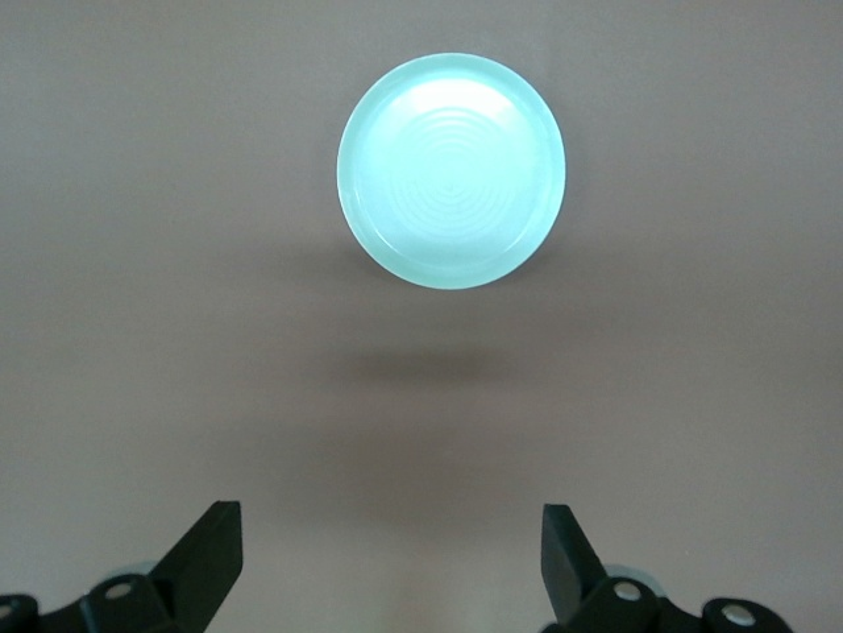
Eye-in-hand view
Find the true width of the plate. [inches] 7.3 inches
